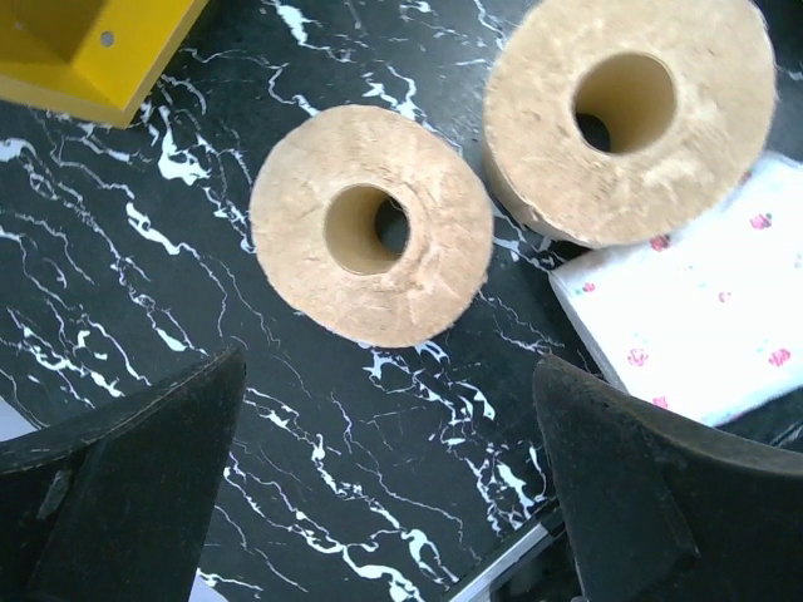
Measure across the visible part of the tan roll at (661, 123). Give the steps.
Real span ≈ 11.1 cm
Edge pixels: (483, 123), (769, 123)
Span in the image = 769 − 483 = 286 px
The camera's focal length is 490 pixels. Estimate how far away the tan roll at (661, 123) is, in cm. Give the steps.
Depth = focal length × real span ÷ span in the image = 490 × 11.1 ÷ 286 = 19.0 cm
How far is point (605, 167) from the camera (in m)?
0.20
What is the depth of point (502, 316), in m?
0.33
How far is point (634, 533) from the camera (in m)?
0.09
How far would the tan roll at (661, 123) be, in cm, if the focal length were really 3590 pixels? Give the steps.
Depth = focal length × real span ÷ span in the image = 3590 × 11.1 ÷ 286 = 139.3 cm
